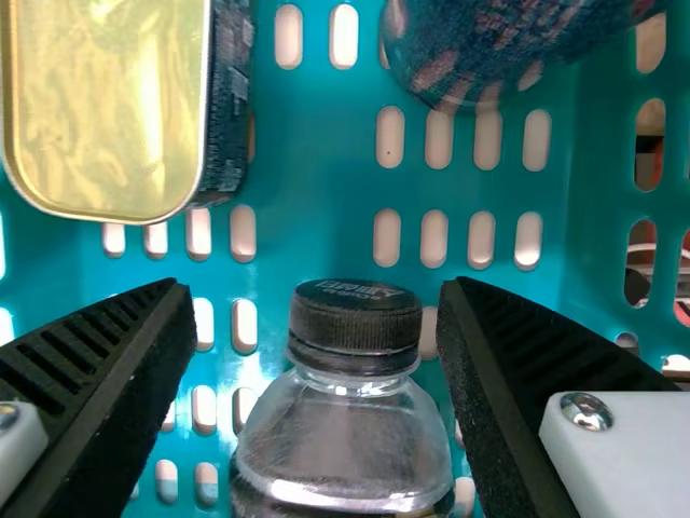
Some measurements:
Q: how far the black cap near (356,325) from the gold-topped can near (109,97)
A: 3.5 inches
Q: Is it the case that the surface at (29,282) lies farther from the camera than the surface at (294,430)?
A: yes
Q: i need the depth for the gold-topped can near (109,97)
A: 4.3 inches
Q: how far away is the surface at (411,215) from the camera in this shot
A: 6.4 inches
Q: Is the black cap near (356,325) nearer than 2 inches to the camera or not?
A: no
Q: Is the surface at (621,392) or is the surface at (334,297) the farther one from the camera?
A: the surface at (334,297)
